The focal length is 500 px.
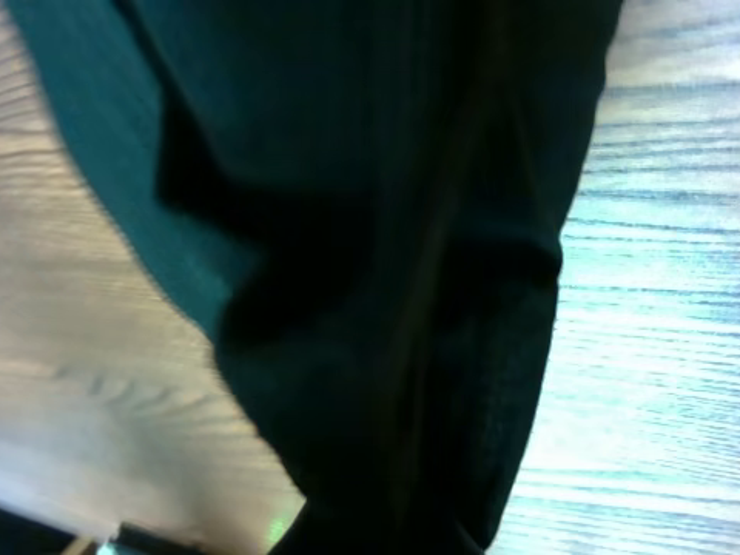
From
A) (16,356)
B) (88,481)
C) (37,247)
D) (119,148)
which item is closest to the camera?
(119,148)

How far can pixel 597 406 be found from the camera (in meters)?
0.20

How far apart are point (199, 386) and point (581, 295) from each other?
8.64 inches

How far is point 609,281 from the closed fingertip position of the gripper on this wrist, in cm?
11.2

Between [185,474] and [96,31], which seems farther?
[185,474]

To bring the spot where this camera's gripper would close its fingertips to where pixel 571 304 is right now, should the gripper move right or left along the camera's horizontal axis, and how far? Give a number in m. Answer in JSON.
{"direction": "right", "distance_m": 0.070}

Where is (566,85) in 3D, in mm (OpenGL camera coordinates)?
(56, 54, -140)

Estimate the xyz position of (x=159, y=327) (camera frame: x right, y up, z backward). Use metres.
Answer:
(-0.116, -0.028, -0.278)

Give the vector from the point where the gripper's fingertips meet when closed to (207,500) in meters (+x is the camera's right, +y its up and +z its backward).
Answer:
(-0.122, -0.132, -0.279)

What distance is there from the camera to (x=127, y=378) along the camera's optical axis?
0.32 meters

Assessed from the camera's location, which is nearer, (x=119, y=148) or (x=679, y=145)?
(x=679, y=145)

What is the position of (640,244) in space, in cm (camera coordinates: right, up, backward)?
(8.5, 1.0, -15.6)

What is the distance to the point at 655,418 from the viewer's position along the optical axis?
18.9cm

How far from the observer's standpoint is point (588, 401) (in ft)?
0.64

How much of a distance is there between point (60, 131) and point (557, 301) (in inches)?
8.75

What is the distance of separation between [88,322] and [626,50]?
1.003 feet

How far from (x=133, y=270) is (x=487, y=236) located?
18.6cm

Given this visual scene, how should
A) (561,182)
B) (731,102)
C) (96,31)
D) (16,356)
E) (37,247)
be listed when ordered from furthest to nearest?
(16,356) > (37,247) > (96,31) > (561,182) > (731,102)

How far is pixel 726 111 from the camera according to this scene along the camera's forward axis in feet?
0.42

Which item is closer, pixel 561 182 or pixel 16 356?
pixel 561 182

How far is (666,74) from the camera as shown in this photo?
0.13m

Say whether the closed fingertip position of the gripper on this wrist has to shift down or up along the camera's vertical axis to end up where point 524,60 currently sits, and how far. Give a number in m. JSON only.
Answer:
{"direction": "up", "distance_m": 0.096}

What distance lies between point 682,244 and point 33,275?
1.080 ft

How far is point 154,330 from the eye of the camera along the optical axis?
28.0 centimetres

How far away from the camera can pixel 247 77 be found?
169 millimetres

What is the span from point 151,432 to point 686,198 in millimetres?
345

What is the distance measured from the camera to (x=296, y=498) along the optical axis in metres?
0.32
